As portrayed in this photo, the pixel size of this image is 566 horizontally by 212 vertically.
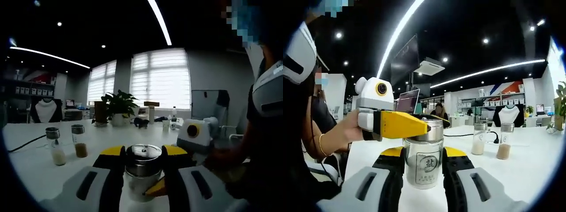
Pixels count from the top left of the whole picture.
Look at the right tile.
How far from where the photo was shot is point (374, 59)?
9.659ft

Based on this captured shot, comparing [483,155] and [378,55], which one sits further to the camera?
[378,55]

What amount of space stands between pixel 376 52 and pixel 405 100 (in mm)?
2823

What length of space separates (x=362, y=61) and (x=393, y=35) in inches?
89.36

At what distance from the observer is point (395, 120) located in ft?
0.253

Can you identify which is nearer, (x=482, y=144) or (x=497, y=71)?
(x=482, y=144)

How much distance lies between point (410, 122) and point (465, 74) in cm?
483.8

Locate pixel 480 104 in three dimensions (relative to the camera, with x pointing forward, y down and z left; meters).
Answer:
(3.264, -0.080, -2.260)

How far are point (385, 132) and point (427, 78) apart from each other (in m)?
5.120

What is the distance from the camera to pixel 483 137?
27.3 centimetres

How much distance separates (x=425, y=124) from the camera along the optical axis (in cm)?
7.1

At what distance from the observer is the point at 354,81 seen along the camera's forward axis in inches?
177.54

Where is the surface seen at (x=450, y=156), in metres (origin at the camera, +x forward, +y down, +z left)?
(0.083, 0.052, -0.028)

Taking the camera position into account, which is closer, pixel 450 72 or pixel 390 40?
pixel 390 40

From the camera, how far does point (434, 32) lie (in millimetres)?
1896

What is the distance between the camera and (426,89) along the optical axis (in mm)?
2137

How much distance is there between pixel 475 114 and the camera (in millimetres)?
3335
